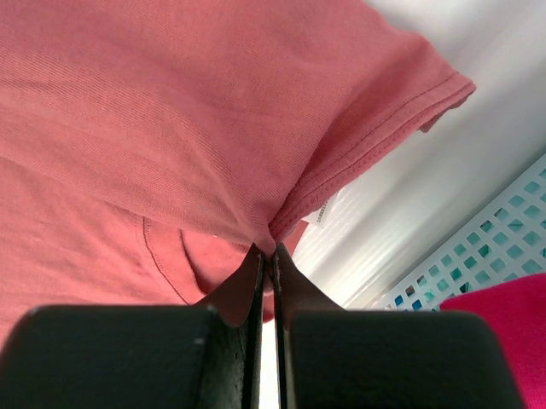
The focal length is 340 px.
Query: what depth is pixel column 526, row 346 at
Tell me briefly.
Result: 97 millimetres from the camera.
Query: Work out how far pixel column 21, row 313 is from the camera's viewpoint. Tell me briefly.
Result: Depth: 208 millimetres.
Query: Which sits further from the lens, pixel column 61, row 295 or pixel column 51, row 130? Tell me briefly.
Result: Pixel column 61, row 295, I'd say.
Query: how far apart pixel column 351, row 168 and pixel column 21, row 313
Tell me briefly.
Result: ~219 millimetres
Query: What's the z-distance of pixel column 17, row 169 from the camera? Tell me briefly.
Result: 163 millimetres or so.
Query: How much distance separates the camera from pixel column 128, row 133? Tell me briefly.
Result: Pixel column 128, row 133 sits about 145 millimetres away.
